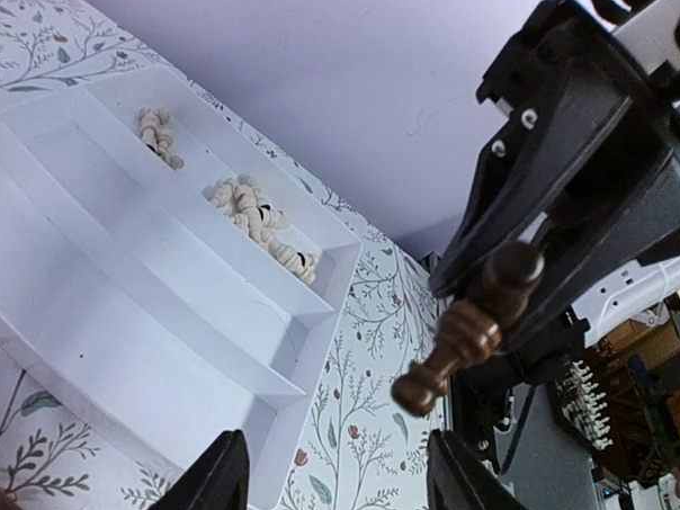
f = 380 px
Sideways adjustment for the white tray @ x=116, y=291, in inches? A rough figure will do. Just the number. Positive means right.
-5
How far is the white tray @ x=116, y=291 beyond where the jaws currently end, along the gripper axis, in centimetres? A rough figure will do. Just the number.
11
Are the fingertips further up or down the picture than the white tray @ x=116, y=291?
down
